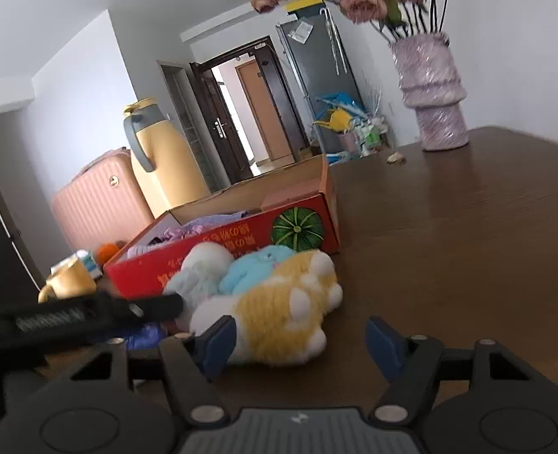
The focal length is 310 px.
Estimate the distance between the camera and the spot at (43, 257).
11.6 ft
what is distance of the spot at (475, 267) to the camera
0.8 ft
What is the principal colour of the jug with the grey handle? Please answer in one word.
Yellow
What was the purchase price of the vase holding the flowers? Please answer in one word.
Unknown
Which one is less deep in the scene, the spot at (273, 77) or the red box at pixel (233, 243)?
the red box at pixel (233, 243)
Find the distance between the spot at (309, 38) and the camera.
9.0 ft
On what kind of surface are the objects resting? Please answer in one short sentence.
The objects are resting on a dark brown tabletop.
